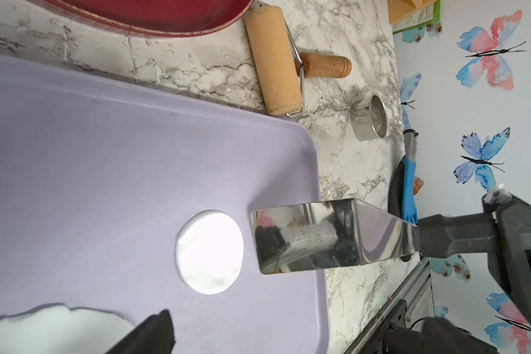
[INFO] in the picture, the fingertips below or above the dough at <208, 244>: below
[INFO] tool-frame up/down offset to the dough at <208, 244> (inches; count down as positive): 2.4
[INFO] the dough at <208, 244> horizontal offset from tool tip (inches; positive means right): -2.9
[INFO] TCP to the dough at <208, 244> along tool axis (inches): 4.5
